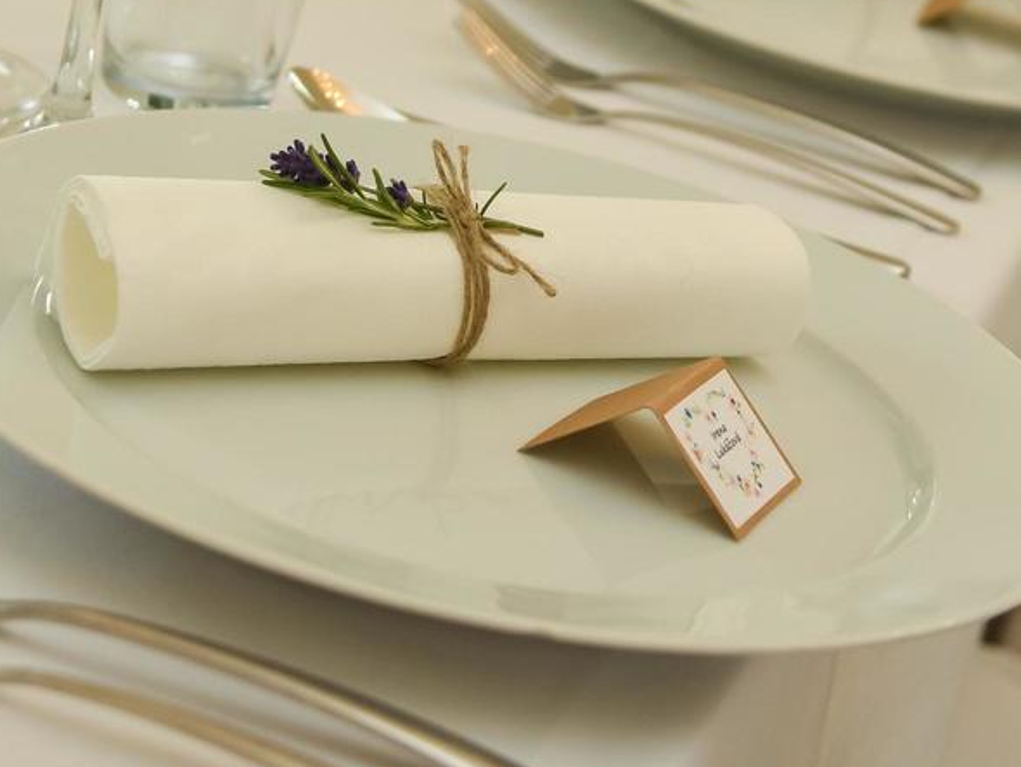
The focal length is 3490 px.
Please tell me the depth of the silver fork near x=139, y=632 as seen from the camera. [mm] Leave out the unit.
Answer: 681
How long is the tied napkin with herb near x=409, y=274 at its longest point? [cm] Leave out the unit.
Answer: 17.3
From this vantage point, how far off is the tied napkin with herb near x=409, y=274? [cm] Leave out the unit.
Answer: 79.4
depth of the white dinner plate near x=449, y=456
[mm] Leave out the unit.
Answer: 774
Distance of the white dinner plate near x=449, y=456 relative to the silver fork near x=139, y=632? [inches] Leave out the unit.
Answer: 4.5
